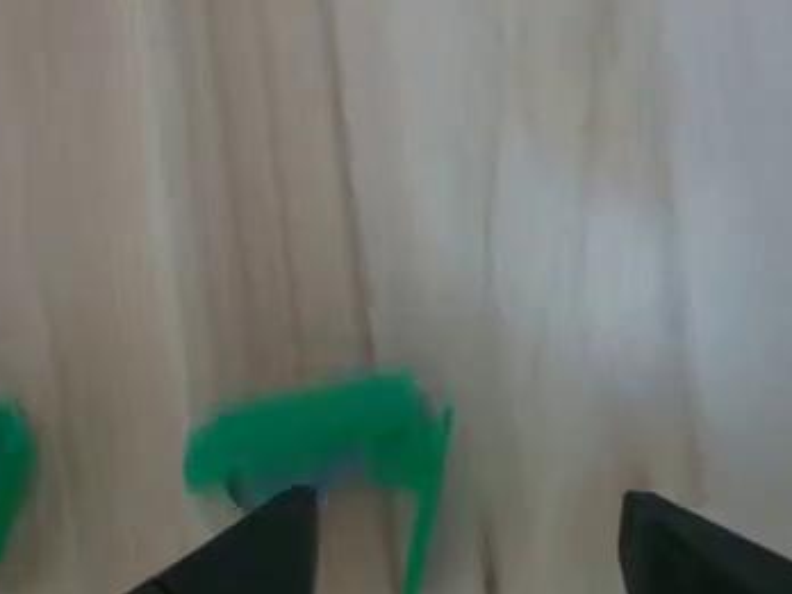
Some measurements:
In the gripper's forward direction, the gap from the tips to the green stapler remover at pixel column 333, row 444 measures 8 mm.
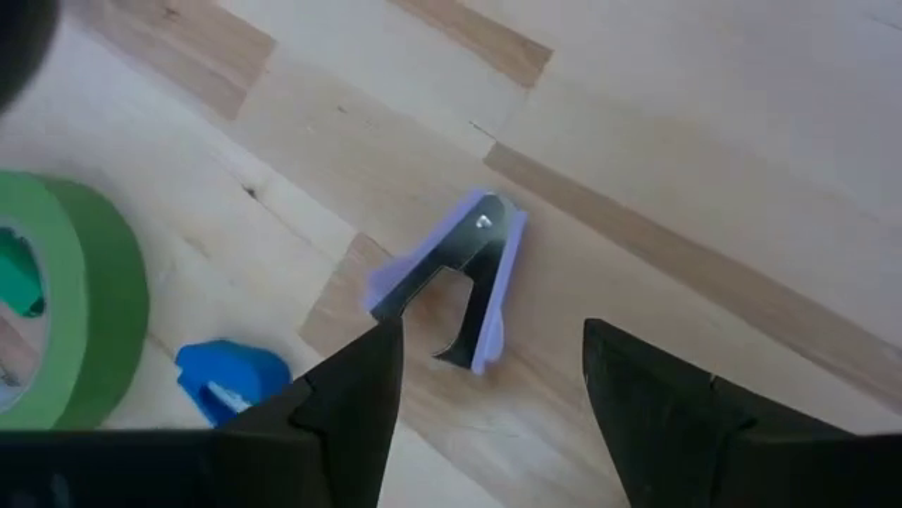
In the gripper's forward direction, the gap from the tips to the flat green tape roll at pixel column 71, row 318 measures 55 mm.
